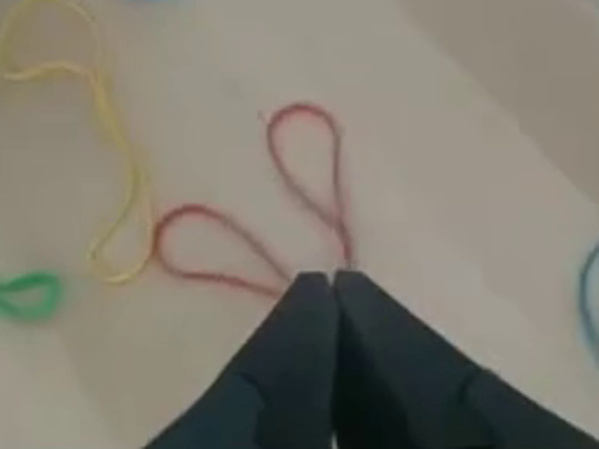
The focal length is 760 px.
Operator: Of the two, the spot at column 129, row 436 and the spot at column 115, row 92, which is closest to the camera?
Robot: The spot at column 129, row 436.
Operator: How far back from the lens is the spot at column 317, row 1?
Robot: 31.6 cm.
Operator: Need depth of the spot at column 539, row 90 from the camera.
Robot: 29.4 cm.
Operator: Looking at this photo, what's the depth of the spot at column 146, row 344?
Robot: 28.3 cm.
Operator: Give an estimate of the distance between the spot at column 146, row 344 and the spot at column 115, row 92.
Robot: 10.7 cm.
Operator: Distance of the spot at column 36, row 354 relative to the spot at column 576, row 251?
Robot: 20.2 cm.
